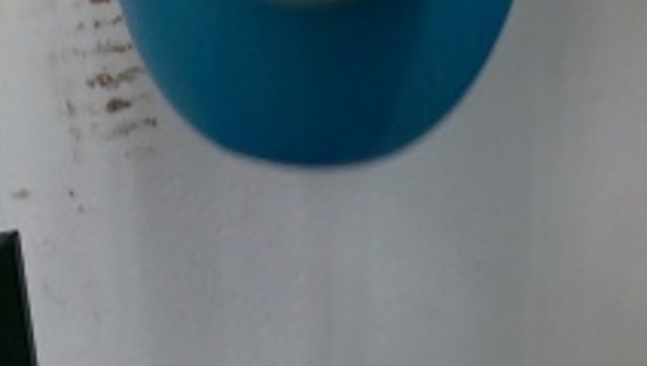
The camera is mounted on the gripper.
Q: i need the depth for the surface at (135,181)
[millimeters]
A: 288 millimetres
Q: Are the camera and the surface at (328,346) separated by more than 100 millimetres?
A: yes
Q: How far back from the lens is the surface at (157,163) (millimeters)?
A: 287 millimetres
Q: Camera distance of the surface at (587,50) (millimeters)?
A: 278 millimetres
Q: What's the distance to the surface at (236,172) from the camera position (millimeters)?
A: 287 millimetres
